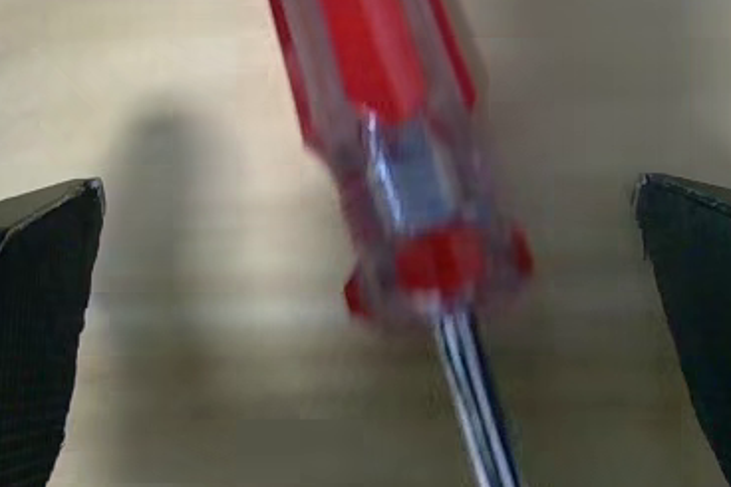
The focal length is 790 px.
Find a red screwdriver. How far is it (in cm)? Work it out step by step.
Pixel: (376, 72)
Opposite edges: (340, 198), (484, 159)
Span in the image = sqrt((484 - 340)^2 + (198 - 159)^2) = 149 px
Real span: about 1.9 cm
Distance from the camera = focal length * real span / span in the image = 790 * 1.9 / 149 = 10.1 cm
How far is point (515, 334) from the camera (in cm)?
10.4
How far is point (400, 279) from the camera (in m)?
0.09
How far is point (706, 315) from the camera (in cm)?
8.5
